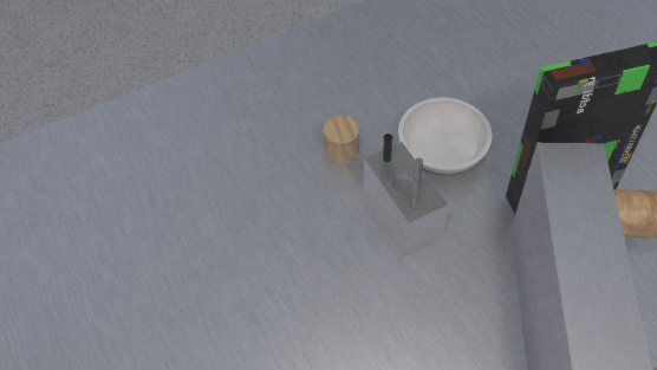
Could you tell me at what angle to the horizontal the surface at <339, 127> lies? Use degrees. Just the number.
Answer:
0
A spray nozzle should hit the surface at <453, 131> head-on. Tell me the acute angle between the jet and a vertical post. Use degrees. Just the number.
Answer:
0
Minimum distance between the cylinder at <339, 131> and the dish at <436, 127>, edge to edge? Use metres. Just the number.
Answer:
0.036
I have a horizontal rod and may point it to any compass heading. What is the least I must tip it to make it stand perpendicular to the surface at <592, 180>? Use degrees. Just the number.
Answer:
90
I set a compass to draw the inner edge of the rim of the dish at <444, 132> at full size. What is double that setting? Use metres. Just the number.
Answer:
0.077
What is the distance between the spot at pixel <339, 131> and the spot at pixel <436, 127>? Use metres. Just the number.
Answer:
0.099
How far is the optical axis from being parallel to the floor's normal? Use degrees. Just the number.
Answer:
35
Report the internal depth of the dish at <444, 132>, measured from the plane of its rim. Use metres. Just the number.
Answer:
0.016
